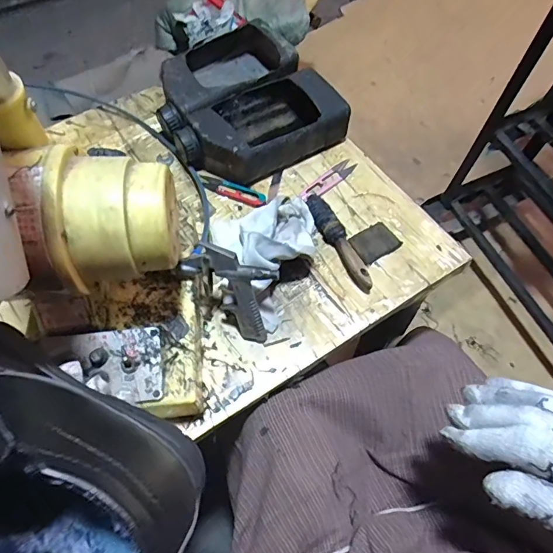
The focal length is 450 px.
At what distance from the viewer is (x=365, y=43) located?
1379 millimetres

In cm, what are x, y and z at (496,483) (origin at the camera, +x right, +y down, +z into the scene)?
(15.1, 14.2, 30.6)

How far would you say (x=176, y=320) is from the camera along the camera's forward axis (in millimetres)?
445

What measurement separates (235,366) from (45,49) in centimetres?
154.7

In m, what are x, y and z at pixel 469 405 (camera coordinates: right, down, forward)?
(0.155, 0.104, 0.359)

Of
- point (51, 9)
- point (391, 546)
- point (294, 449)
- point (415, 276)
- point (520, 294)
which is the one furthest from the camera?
point (51, 9)

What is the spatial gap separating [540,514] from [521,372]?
808 mm

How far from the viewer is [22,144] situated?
13.30 inches

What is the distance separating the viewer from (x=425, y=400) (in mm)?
509

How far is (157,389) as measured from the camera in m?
0.402

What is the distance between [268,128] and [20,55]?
1303 millimetres

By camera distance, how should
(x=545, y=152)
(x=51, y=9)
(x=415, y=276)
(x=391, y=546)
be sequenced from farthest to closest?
1. (x=51, y=9)
2. (x=545, y=152)
3. (x=415, y=276)
4. (x=391, y=546)

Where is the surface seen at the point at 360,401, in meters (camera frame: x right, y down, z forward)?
(0.090, 0.134, 0.477)

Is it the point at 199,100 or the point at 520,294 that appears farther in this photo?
the point at 520,294

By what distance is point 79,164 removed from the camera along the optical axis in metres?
0.341

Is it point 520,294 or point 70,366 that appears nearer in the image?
point 70,366

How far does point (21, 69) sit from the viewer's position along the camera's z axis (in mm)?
1428

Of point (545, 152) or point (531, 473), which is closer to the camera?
point (531, 473)

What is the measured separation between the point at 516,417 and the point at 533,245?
897 mm

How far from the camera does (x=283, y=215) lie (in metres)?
0.553

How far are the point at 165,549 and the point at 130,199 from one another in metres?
0.235

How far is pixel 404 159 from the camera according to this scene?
1293 mm
